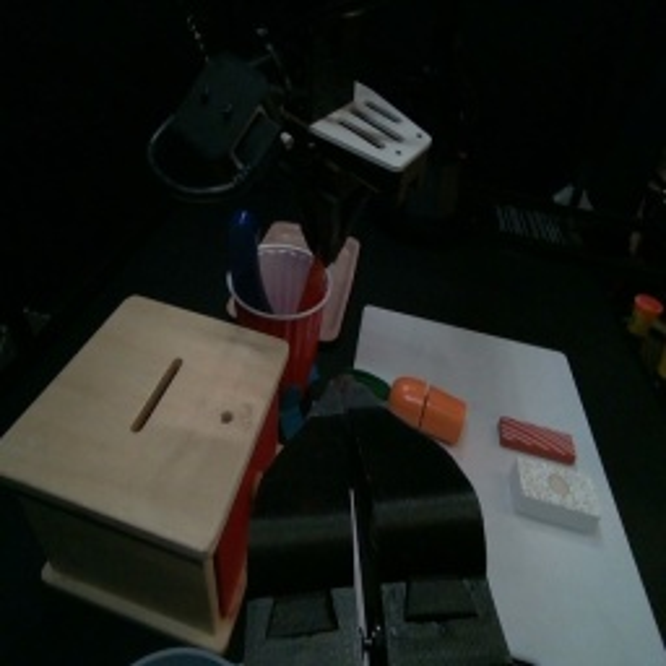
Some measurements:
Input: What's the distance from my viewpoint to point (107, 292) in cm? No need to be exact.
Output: 53
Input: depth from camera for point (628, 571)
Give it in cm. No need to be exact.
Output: 35
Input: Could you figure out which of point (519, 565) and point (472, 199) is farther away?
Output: point (472, 199)
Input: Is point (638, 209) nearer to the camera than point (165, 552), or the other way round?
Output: point (165, 552)
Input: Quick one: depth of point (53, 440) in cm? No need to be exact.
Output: 26
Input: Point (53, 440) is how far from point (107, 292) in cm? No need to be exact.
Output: 31
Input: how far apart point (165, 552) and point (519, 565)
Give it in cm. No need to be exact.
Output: 29
